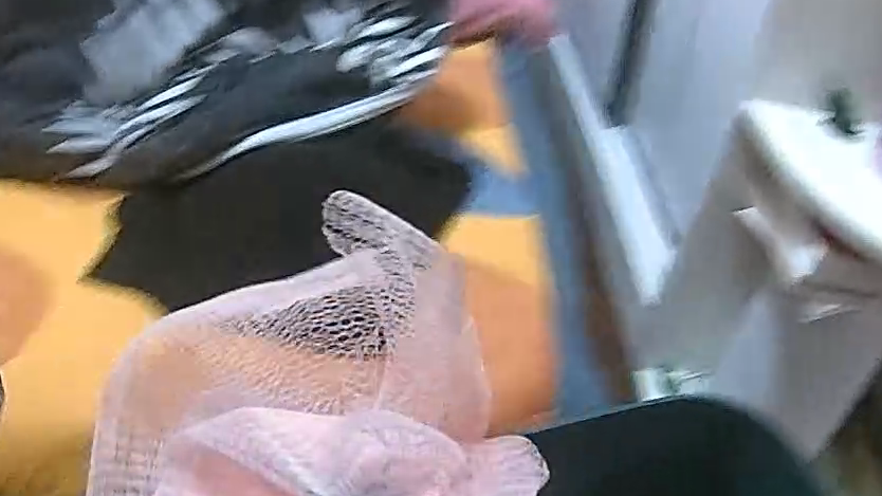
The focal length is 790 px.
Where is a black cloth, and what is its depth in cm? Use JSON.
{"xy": [214, 235], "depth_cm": 52.1}
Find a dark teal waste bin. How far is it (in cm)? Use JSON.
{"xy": [683, 482], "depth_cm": 42.8}
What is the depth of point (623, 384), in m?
1.02
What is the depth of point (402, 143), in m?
0.59
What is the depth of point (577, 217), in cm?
127.0
